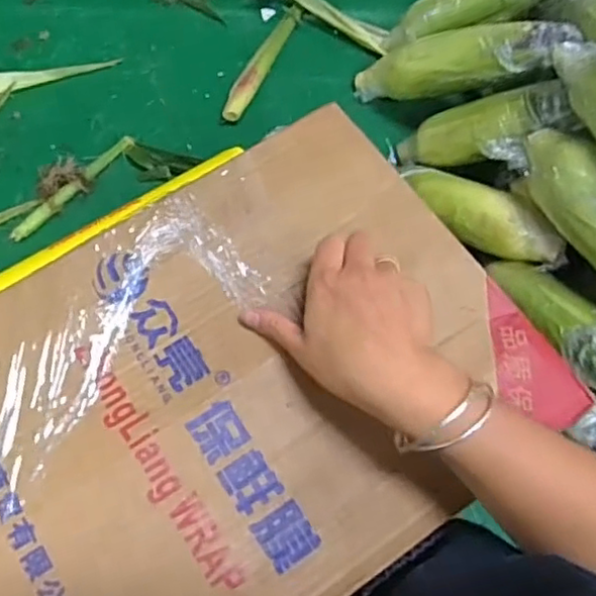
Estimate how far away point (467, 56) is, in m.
0.655
